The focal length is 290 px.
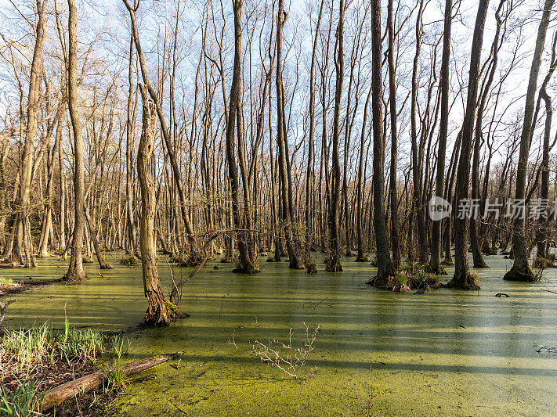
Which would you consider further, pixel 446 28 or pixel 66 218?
pixel 66 218

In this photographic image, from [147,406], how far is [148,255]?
7.23 ft

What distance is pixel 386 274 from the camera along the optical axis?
6715 millimetres

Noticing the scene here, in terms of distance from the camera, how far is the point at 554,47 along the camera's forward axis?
901cm

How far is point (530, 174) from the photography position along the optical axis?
1973cm

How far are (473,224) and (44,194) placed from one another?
20572 millimetres

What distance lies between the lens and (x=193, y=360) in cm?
305

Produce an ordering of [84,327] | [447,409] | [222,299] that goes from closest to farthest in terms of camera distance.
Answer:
[447,409] < [84,327] < [222,299]

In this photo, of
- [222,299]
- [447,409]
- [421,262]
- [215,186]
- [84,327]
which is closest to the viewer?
[447,409]

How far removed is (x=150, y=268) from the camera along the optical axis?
4.06 meters

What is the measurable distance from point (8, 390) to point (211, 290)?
4.63 meters

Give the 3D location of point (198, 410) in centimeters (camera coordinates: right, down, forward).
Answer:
(-58, 147, 216)

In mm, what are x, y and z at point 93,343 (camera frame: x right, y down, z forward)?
(-1894, 1385, 3092)

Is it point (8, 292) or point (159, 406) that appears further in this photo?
point (8, 292)

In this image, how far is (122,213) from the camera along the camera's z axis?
2467 cm

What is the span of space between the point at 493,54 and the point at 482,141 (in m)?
4.61

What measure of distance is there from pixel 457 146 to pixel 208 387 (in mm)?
13121

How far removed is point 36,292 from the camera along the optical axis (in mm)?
6547

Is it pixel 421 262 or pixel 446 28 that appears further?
pixel 421 262

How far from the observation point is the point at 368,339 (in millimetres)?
3481

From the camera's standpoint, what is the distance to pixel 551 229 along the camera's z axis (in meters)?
4.55

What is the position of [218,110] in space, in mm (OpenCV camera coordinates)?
(-3664, -6073, 18385)

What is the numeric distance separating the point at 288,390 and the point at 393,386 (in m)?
0.88
